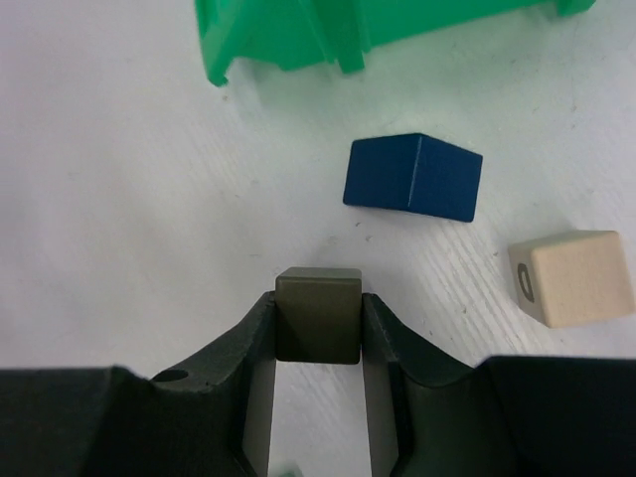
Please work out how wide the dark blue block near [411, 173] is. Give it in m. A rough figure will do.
0.03 m or so.
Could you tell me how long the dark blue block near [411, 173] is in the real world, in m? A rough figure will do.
Looks like 0.06 m.
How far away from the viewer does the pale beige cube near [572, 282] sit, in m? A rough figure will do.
It's roughly 0.14 m from the lens.
